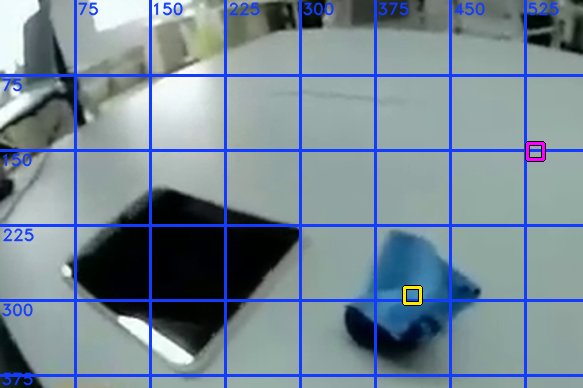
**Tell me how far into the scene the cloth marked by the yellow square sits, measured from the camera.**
About 22.1 cm from the camera.

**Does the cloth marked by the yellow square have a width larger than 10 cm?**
Nope.

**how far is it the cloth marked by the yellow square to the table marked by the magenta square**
That's roughly 31.6 cm.

